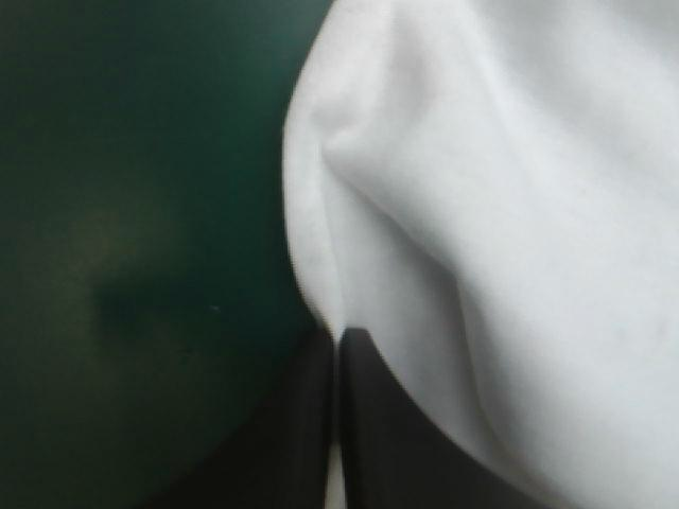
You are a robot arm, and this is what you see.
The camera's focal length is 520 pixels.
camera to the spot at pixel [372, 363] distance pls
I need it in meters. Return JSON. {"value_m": 0.098}
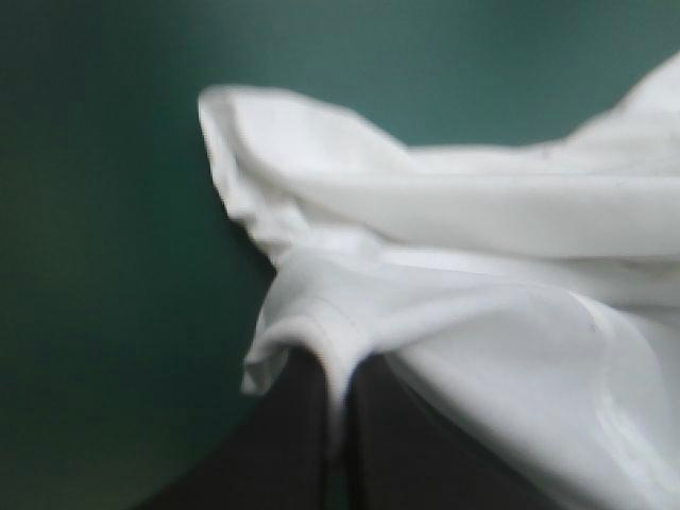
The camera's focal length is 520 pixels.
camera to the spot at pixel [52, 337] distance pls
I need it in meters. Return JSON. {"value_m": 0.306}
